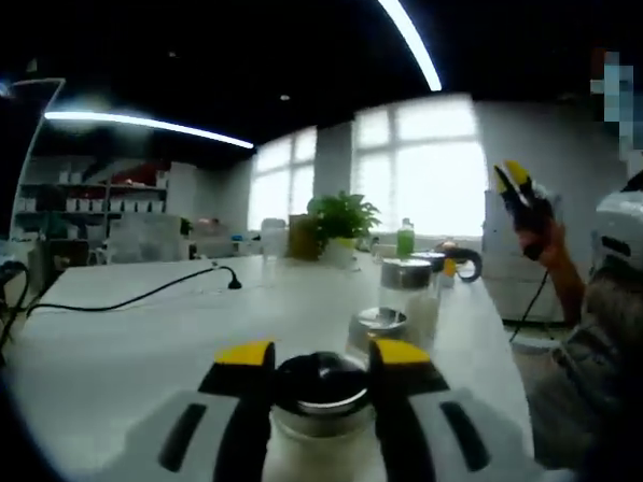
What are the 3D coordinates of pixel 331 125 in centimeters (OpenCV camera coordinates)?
(14.7, -180.2, 317.6)

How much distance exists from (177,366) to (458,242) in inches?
100.98

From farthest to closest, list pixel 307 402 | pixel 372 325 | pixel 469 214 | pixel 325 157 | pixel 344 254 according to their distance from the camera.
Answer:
pixel 325 157 > pixel 469 214 > pixel 344 254 > pixel 372 325 > pixel 307 402

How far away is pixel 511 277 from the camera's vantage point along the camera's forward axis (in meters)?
1.616

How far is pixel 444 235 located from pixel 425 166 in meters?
0.838

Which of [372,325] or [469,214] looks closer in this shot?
[372,325]

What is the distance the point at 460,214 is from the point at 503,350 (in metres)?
2.356

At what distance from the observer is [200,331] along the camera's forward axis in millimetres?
278

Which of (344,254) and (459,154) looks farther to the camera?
(459,154)

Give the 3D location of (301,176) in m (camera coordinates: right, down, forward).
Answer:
(-0.338, -1.055, 3.596)

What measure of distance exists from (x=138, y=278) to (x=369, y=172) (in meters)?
2.785

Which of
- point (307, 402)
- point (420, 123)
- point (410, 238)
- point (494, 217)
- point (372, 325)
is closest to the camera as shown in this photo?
point (307, 402)

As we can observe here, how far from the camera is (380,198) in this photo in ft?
8.978

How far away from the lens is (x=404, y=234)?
744 mm

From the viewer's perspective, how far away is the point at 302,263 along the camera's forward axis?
3.538 feet

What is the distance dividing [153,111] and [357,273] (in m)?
4.080

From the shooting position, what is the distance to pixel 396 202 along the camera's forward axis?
2.600 metres

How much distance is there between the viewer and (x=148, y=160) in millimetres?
3746

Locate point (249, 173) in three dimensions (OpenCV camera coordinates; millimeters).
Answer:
(-1534, -1432, 4467)

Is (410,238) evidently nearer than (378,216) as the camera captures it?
Yes

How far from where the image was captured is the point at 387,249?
4.172 ft

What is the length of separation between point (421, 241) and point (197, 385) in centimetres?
257.4

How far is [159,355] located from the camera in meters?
0.191
